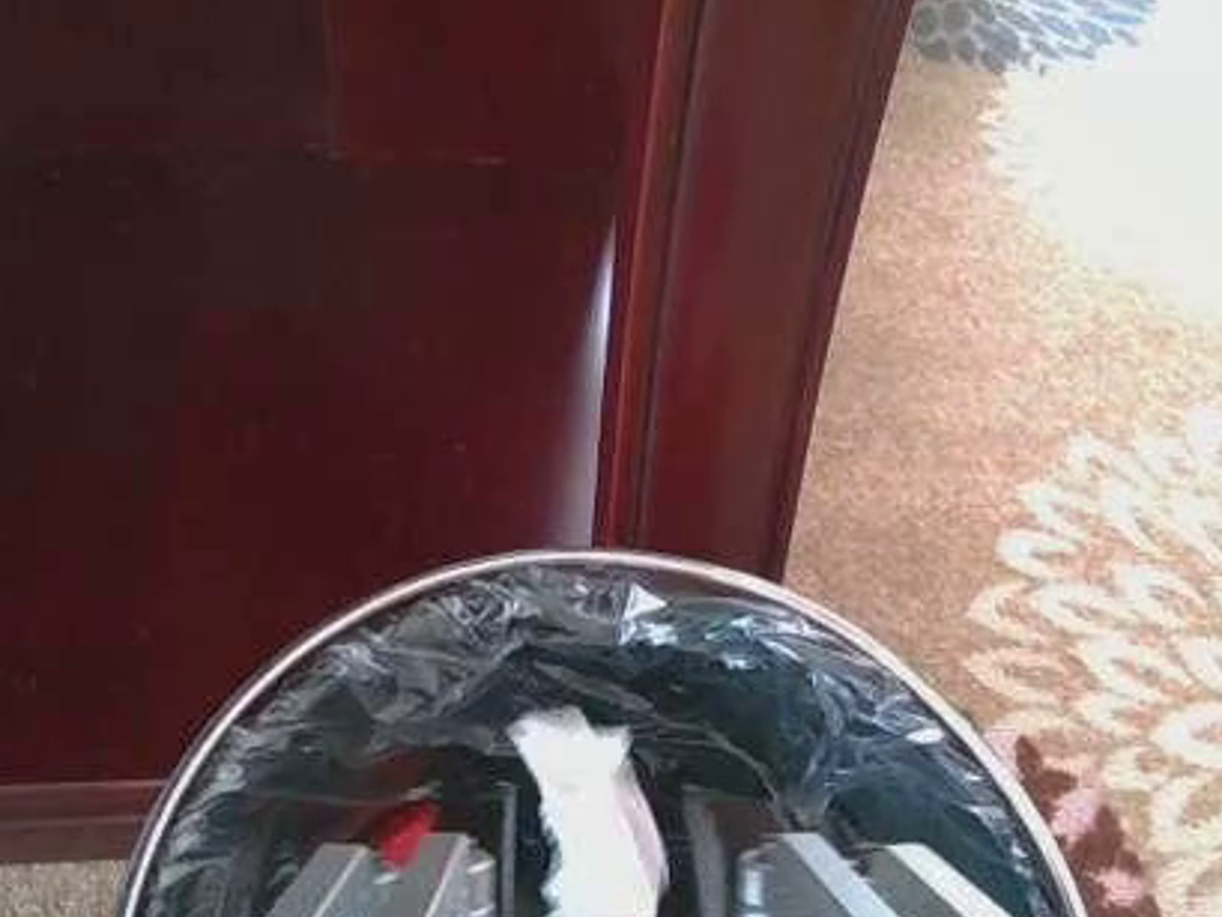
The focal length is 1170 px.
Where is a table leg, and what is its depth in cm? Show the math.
Pixel: (757, 192)
Edges: (634, 159), (860, 204)
Apparent span = √((860 − 634)² + (204 − 159)²) = 230 px
Real span ≈ 7.0 cm
Depth = focal length × real span ÷ apparent span = 1170 × 7.0 ÷ 230 = 35.6 cm
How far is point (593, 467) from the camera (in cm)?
62.2
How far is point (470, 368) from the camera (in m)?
0.660
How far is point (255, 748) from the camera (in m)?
0.302
